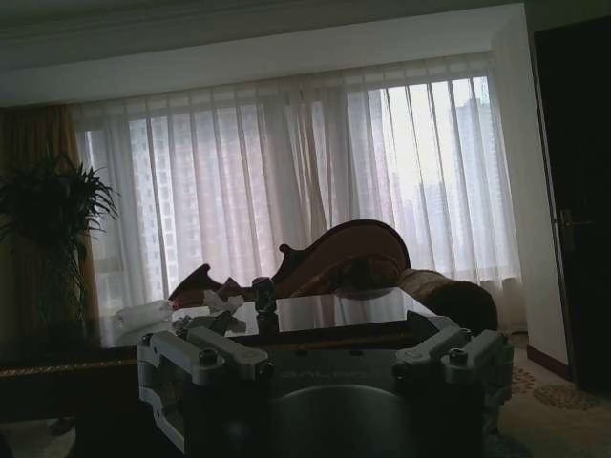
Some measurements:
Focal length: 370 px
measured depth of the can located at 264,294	3.2ft
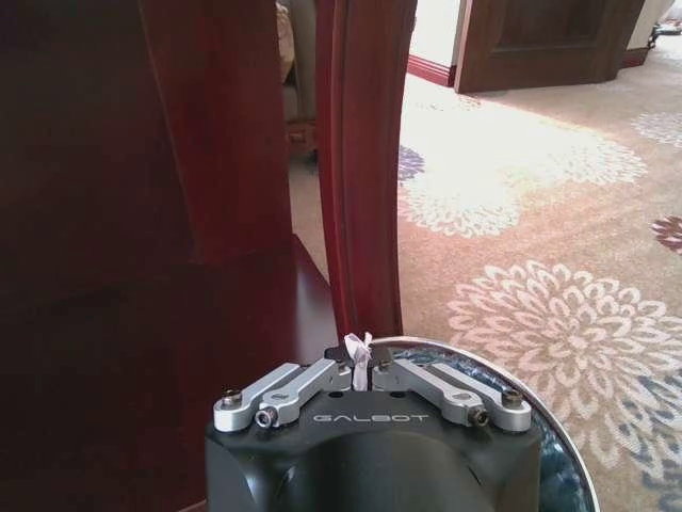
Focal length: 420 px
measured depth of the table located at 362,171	1.3ft
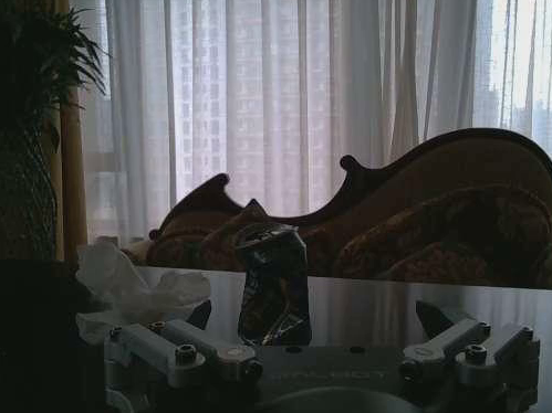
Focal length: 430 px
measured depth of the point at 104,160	8.7ft
